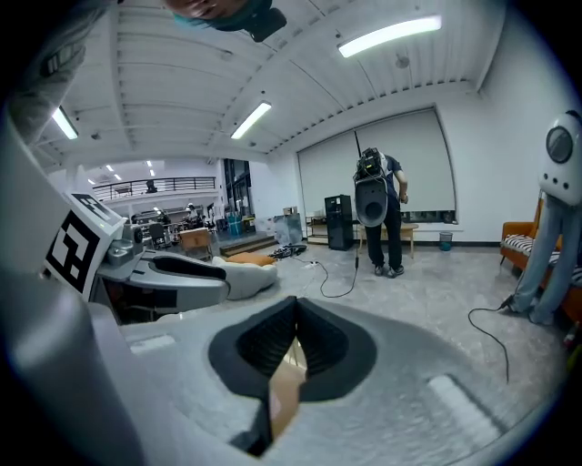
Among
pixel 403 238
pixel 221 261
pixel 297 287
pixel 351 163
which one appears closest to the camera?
pixel 221 261

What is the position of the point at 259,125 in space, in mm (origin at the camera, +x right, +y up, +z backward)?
(-785, 2379, -2673)

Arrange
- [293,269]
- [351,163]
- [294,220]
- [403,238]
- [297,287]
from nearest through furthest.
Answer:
[297,287]
[293,269]
[403,238]
[351,163]
[294,220]

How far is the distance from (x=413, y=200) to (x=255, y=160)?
4444 mm

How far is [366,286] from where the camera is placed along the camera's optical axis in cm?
130.7

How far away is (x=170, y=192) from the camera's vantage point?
238.77 inches

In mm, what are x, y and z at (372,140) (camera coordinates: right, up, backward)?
(1724, 1914, -2446)

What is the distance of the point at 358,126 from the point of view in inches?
99.78

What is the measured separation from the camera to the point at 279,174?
422.6 cm

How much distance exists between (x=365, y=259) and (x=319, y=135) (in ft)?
10.052

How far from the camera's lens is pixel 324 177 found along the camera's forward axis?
3.437m

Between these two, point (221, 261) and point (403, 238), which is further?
point (403, 238)

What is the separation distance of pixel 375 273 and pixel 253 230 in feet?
16.002

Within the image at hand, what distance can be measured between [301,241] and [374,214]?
2.830 meters

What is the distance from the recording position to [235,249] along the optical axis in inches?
135.26

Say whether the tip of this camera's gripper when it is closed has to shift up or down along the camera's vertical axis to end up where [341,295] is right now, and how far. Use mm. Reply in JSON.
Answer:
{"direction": "down", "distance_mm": 622}

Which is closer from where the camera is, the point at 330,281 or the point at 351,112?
the point at 330,281

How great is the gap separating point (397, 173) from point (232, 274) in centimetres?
202.3

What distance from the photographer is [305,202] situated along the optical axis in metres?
3.987

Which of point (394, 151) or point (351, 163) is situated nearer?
point (394, 151)

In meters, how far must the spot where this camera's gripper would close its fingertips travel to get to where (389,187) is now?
1.489

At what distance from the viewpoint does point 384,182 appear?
1063mm

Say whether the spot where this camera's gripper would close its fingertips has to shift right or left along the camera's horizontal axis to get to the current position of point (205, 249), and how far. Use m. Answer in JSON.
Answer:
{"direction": "left", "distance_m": 2.167}

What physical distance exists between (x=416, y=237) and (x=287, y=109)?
11.777ft

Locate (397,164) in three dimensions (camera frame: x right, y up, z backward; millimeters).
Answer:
(1142, 698, -1202)

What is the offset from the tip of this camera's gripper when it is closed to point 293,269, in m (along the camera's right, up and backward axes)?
(0.002, -0.590, -1.933)

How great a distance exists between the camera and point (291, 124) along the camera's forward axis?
2.835m
